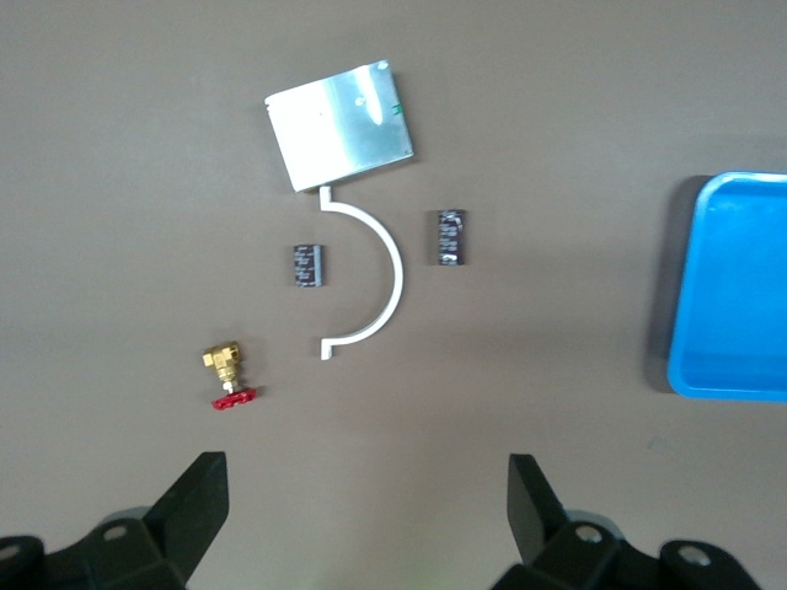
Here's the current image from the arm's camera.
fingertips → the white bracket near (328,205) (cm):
39.7
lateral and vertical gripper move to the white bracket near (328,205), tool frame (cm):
left by 6.5, then up by 13.3
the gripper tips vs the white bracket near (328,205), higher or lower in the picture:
lower
